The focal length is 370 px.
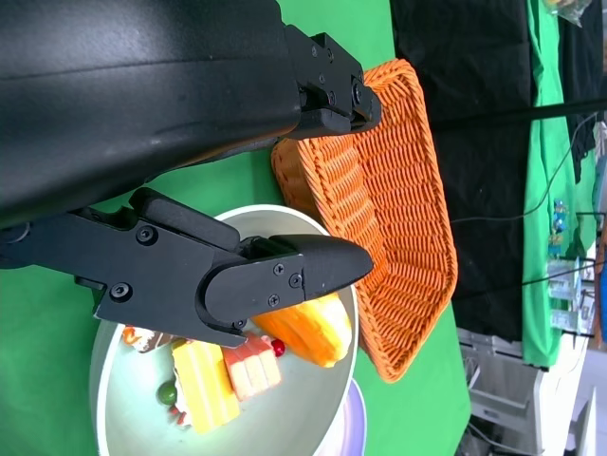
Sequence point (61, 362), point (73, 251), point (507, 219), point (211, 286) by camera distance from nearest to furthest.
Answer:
point (73, 251) → point (211, 286) → point (61, 362) → point (507, 219)

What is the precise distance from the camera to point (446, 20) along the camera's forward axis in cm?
71.9

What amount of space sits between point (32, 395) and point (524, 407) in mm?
1317

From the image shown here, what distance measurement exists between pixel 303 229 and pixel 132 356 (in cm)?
15.4

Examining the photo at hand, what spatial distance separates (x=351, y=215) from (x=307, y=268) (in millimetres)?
312

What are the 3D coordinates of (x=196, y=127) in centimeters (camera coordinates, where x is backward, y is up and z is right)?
(-7.6, 2.1, -2.3)

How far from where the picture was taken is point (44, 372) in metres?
0.238

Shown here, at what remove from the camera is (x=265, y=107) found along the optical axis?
0.091 metres

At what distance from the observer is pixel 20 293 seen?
227mm

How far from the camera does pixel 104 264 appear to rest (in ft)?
0.298

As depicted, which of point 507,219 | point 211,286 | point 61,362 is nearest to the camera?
point 211,286

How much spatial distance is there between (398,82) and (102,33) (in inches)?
14.21

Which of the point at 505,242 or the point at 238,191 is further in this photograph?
the point at 505,242

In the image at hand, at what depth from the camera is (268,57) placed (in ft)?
0.302

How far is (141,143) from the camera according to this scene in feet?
0.225

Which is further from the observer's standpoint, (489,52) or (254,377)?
(489,52)

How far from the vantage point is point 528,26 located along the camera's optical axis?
0.662 metres

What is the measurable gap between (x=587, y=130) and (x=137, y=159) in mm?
1255

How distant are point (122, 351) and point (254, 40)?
0.245 m

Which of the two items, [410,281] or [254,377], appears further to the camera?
[410,281]

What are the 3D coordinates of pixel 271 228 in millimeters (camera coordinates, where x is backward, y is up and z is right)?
(-280, 1, -29)

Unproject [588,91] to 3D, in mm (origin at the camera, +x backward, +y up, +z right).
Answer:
(-941, 352, 713)

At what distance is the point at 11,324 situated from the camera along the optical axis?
8.86 inches
